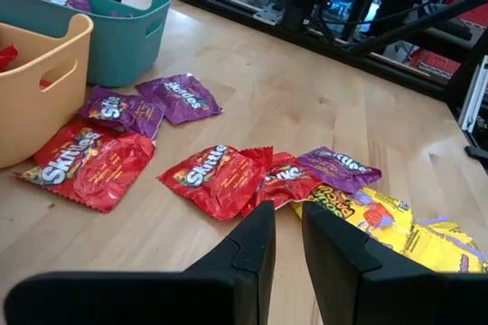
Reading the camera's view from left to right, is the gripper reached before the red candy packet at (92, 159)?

no

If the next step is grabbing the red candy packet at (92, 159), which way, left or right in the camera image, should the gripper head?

left

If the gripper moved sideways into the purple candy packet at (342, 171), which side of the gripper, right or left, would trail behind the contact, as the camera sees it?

left

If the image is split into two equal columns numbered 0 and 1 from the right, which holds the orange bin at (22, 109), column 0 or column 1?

column 1

